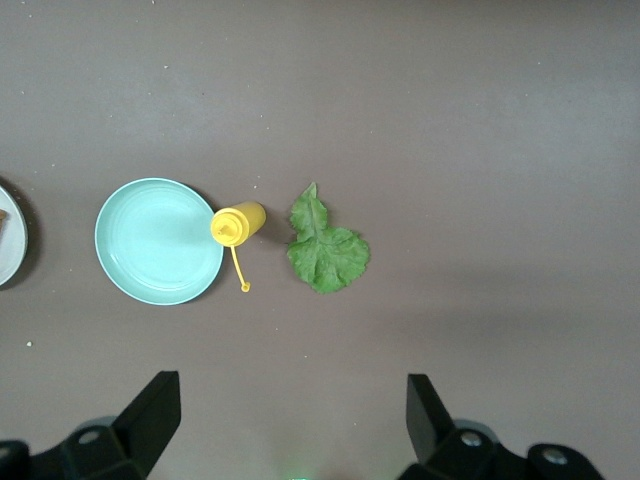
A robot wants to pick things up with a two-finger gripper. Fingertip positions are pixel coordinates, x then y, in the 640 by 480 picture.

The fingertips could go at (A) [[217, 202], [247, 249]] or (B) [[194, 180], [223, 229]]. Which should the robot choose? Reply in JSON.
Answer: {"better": "A", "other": "finger_hits_object"}

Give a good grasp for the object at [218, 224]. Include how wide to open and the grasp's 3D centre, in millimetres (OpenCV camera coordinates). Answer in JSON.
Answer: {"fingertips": [[219, 201], [248, 248]], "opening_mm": 68, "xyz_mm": [-110, -20, 479]}

